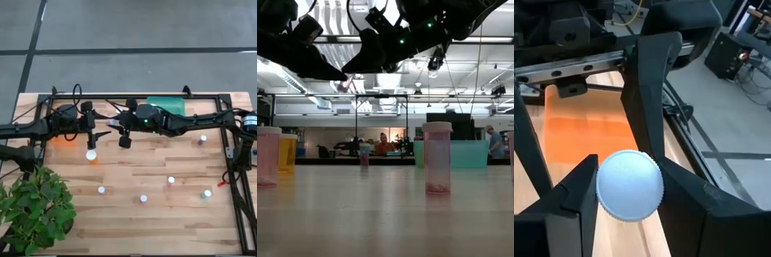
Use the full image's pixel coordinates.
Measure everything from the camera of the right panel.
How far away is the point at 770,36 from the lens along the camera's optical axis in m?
3.328

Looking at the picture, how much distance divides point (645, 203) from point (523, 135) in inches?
2.51

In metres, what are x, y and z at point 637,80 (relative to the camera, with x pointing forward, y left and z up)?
(0.128, 0.003, 0.026)

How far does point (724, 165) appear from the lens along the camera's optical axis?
1.900 meters

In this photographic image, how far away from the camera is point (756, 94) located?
125.12 inches

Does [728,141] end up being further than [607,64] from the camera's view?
Yes

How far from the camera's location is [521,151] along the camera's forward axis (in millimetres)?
100

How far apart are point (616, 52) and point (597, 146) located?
22.7cm

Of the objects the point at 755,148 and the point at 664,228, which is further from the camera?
the point at 755,148

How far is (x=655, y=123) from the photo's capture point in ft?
0.412

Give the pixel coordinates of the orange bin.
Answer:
(588, 125)

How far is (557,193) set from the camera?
6.6cm

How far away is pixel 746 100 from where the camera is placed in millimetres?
2997

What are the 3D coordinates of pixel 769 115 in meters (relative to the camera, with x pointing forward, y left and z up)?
(2.871, -1.429, 0.151)

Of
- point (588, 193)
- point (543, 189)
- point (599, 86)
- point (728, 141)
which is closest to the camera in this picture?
point (588, 193)

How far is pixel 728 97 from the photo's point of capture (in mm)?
2897

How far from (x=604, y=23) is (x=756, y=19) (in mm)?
3741

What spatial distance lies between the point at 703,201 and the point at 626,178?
0.089 feet
